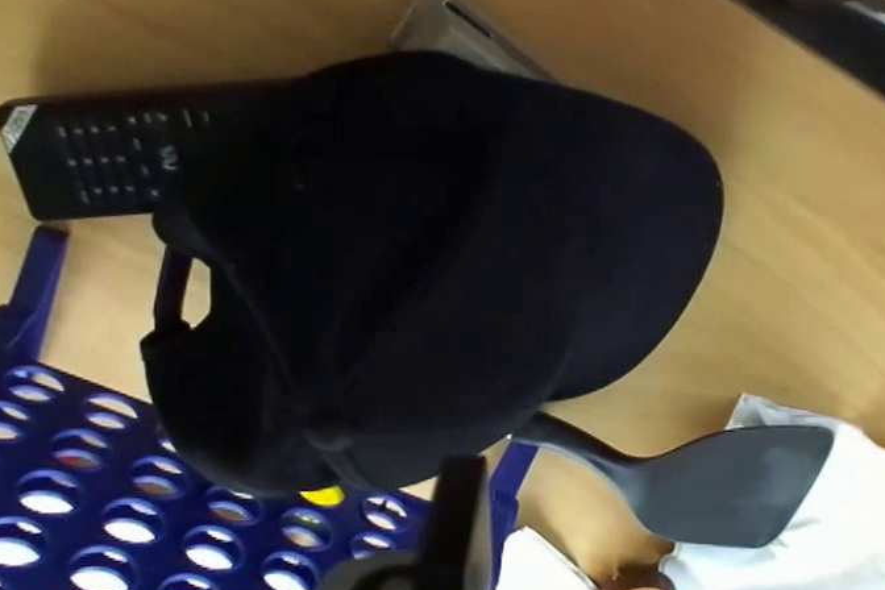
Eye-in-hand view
Input: If the robot must leave behind whichever item appears nearer the top of the photo, which of the black cloth baseball cap located at (407, 244) or the black spatula located at (736, 487) does it take?
Output: the black spatula
Input: Would the black spatula located at (736, 487) be right of centre in a horizontally flipped copy of this image?
Output: no
Input: If the aim is to nudge the black spatula located at (736, 487) so it ends up nearer the black cloth baseball cap located at (407, 244), should the gripper contact the black spatula located at (736, 487) on its right or left side from the camera's perspective?
Output: right
Input: If the black cloth baseball cap located at (407, 244) and the dark blue plastic panel located at (40, 584) were both pushed rightward across the camera's view, which of the dark blue plastic panel located at (40, 584) or the black cloth baseball cap located at (407, 244) would be in the lead?
Output: the black cloth baseball cap
